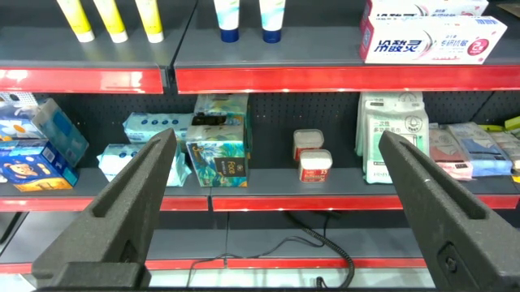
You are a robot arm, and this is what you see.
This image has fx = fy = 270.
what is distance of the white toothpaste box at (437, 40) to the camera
~0.402 meters
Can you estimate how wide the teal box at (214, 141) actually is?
~0.128 meters
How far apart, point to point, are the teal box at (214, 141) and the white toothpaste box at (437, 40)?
~0.445 meters
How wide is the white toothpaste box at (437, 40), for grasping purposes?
~0.069 meters
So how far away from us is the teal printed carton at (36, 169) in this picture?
~0.667 meters
